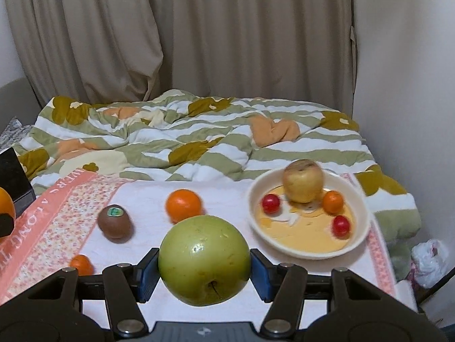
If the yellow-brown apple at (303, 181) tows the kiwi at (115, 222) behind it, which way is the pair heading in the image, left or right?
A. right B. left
A
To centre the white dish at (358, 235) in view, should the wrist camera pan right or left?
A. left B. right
B
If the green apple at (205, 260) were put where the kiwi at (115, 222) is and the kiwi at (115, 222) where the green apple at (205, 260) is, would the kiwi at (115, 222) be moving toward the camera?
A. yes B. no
A
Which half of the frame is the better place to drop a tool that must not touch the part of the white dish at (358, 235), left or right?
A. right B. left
B
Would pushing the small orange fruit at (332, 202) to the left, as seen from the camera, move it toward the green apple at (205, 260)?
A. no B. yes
B
